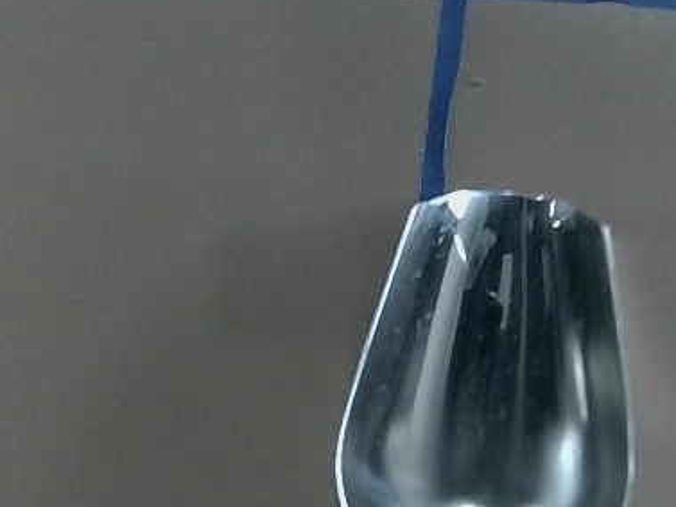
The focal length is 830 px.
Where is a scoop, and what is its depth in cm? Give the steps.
Pixel: (486, 439)
Opposite edges: (339, 484), (628, 484)
Apparent size = 628 - 339 = 289 px
True size: about 10.3 cm
Distance = focal length * true size / apparent size = 830 * 10.3 / 289 = 29.6 cm
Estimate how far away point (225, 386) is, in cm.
32.9
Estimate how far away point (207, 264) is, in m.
0.33
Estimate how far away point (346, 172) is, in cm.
32.1
